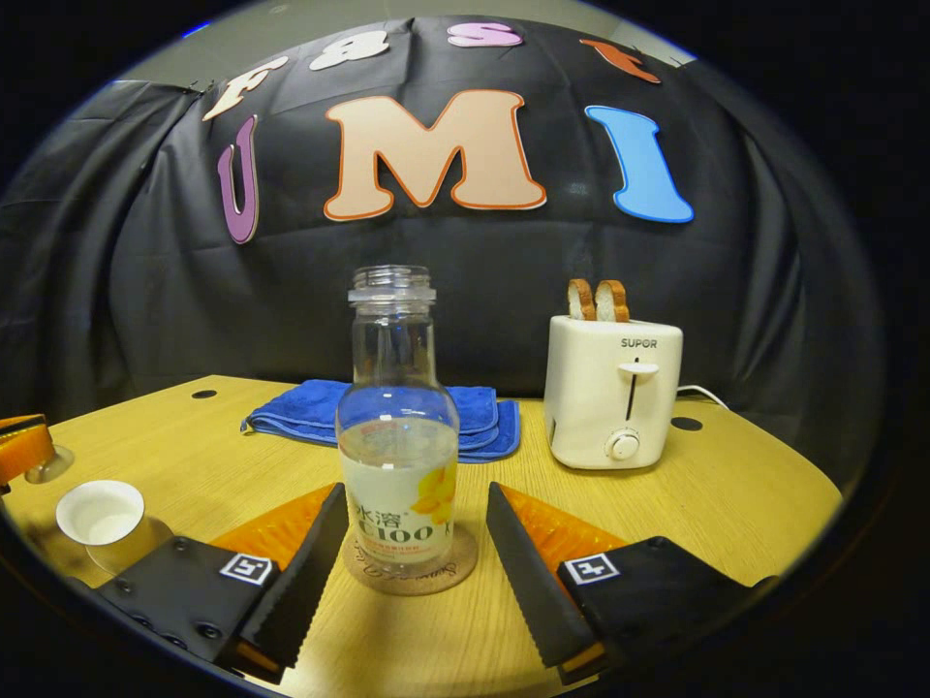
grip width for the bottle: 5.3 cm.
the towel at [299, 413] distance from lens: 39.4 cm.
